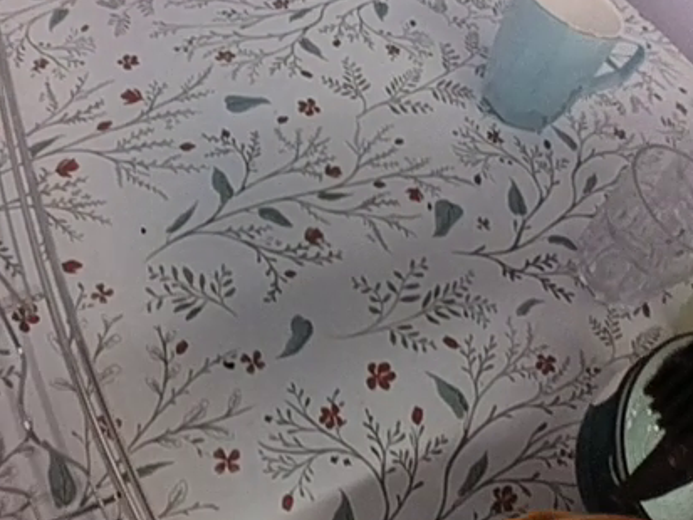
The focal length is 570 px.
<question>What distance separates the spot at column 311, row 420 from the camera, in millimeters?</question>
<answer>284 millimeters</answer>
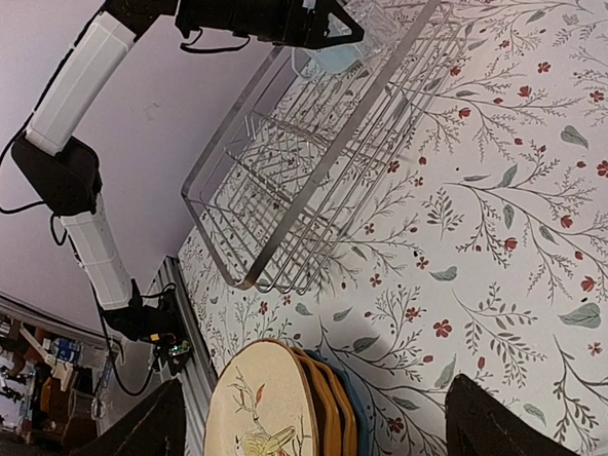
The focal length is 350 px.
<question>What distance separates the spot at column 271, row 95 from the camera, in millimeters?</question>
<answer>732 millimeters</answer>
